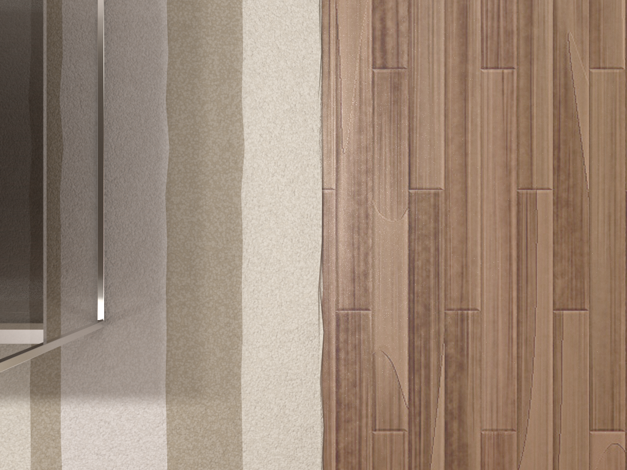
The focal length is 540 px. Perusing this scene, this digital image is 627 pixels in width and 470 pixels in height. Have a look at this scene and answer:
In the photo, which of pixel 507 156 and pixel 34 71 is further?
pixel 507 156

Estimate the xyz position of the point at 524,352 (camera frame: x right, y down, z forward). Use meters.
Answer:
(0.50, 0.28, 1.29)

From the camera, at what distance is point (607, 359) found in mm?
1287

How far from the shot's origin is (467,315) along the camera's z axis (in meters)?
1.29

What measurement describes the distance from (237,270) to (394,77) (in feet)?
1.93

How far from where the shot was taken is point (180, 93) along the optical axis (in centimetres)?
128

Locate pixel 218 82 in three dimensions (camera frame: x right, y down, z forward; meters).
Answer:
(-0.22, -0.36, 1.28)

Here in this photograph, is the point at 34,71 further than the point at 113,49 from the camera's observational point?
No

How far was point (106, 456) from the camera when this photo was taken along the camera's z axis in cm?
128

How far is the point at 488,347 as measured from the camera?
1.29 meters

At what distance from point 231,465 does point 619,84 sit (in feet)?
4.22

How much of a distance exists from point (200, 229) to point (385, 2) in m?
0.69

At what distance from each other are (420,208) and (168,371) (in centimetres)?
71

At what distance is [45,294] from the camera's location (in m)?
1.02

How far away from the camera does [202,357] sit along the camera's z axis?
4.20 feet

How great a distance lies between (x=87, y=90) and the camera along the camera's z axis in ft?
4.19

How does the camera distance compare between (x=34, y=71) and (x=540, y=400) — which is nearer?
(x=34, y=71)

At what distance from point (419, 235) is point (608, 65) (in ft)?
1.98

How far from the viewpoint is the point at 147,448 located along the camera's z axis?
1.28 m

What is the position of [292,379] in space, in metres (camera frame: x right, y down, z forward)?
(-0.05, 0.34, 1.28)

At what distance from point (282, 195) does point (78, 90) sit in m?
0.54
